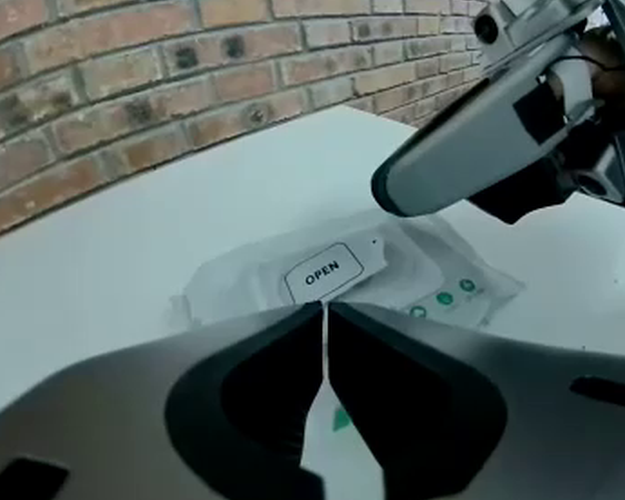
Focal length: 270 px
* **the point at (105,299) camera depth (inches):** 8.7
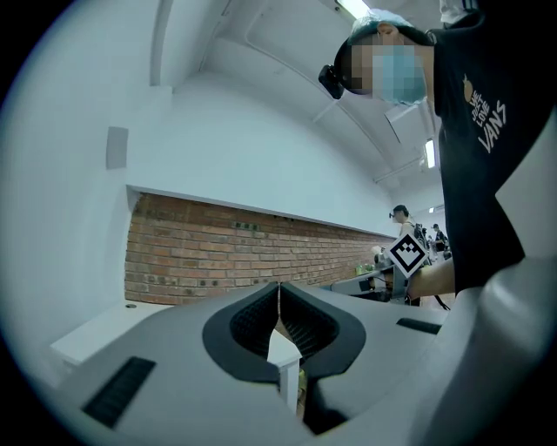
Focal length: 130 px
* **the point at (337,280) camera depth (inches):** 55.6
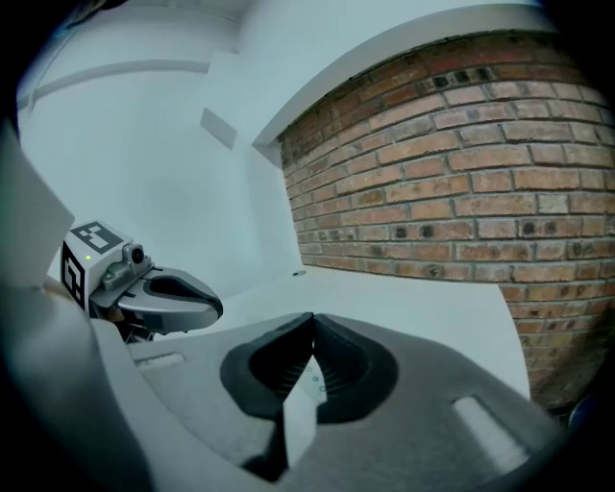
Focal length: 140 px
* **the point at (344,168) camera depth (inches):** 19.0
